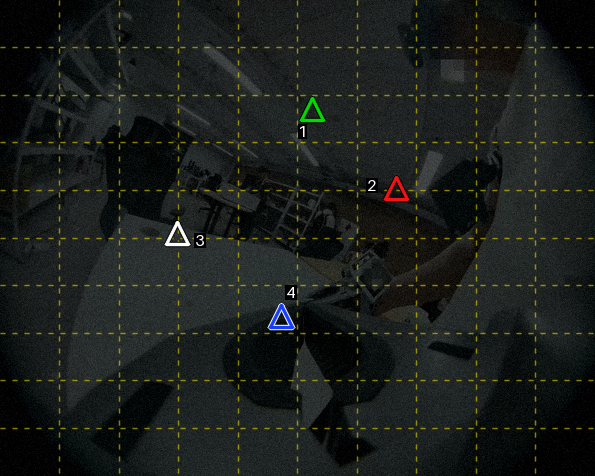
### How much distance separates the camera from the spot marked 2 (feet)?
Somewhere near 9.9 feet.

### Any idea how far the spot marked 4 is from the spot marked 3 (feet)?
Around 1.6 feet.

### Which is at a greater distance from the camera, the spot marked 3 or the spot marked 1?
The spot marked 1 sits farther back.

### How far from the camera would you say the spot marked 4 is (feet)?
Maybe 0.3 feet.

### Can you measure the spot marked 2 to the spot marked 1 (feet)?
It's about 8.7 feet.

